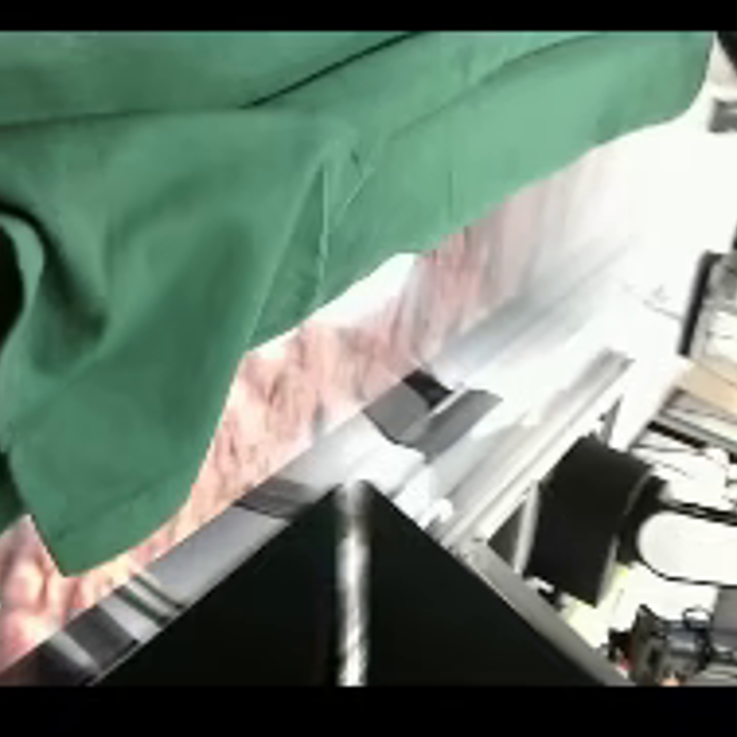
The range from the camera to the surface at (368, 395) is 55 cm.
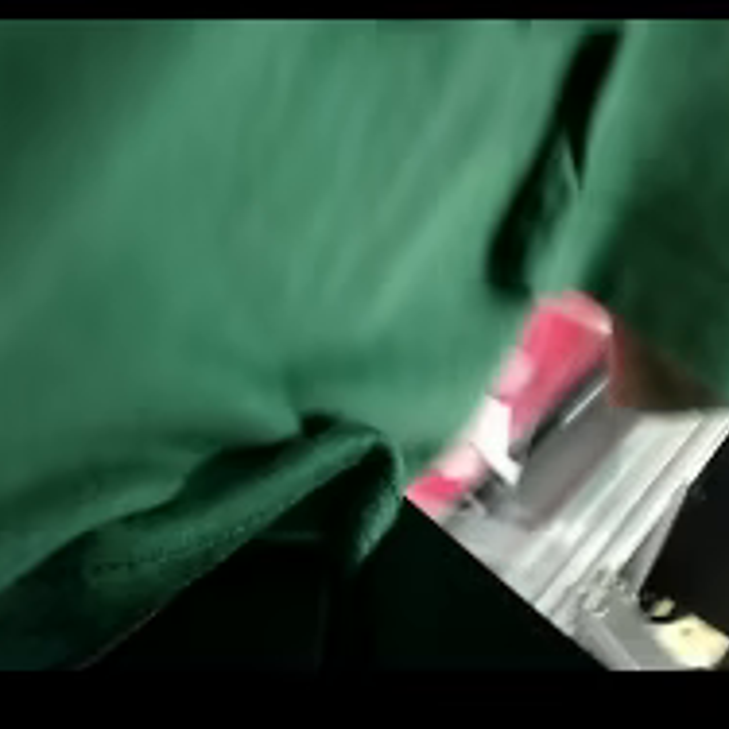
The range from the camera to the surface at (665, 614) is 66 cm.
